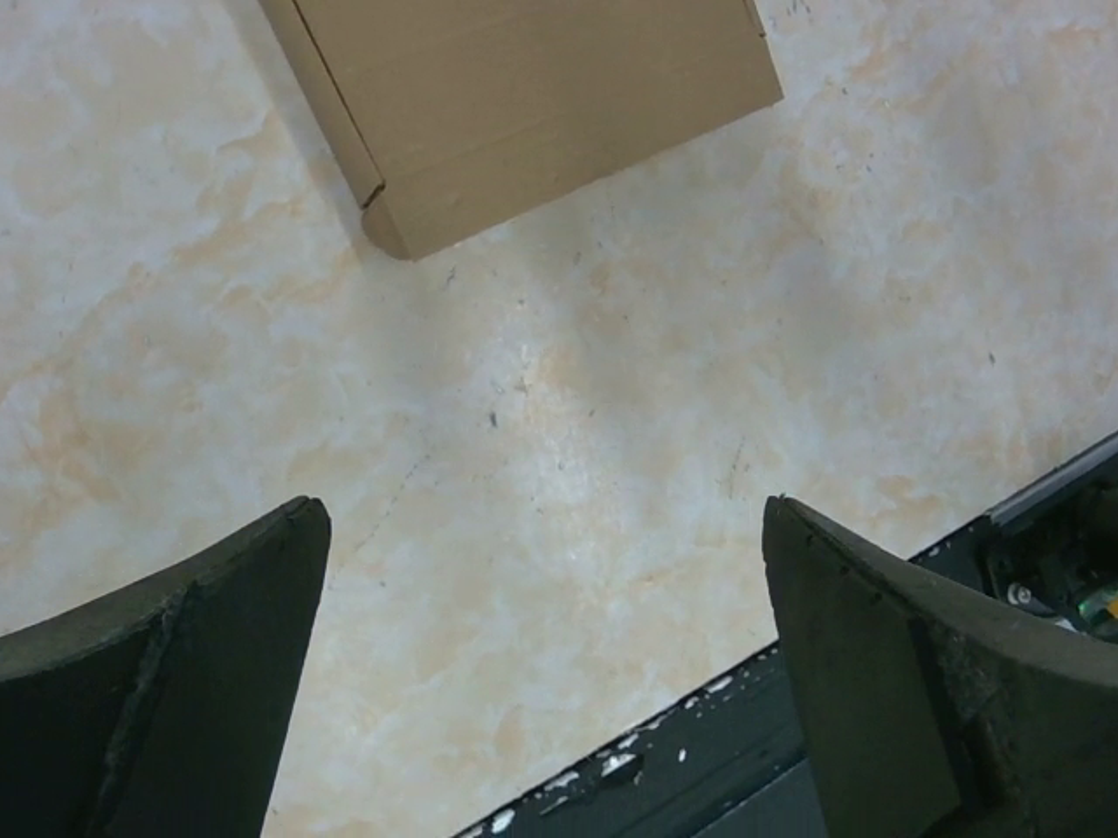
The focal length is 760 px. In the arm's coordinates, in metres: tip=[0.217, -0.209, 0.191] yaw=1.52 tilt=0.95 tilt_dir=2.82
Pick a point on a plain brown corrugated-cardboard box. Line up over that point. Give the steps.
Plain brown corrugated-cardboard box: at (486, 100)
Where the gripper would land: (392, 479)
Error right in the picture: about 0.028 m
Error up in the picture: about 0.150 m
Picture right, in the arm's axes = (cos(yaw), sin(yaw)) = (cos(1.52), sin(1.52)) = (0.051, 0.999)
Picture up, in the arm's axes = (-sin(yaw), cos(yaw)) = (-0.999, 0.051)
Move = error right * picture right + error up * picture up = 0.028 * (0.051, 0.999) + 0.150 * (-0.999, 0.051) = (-0.148, 0.036) m
Target = tip + move = (0.217, -0.209) + (-0.148, 0.036) = (0.069, -0.173) m
Distance to move = sqrt((-0.148)^2 + 0.036^2) = 0.152 m
Lined up before the move (within 0.02 m)? 0.152 >= 0.02, so no
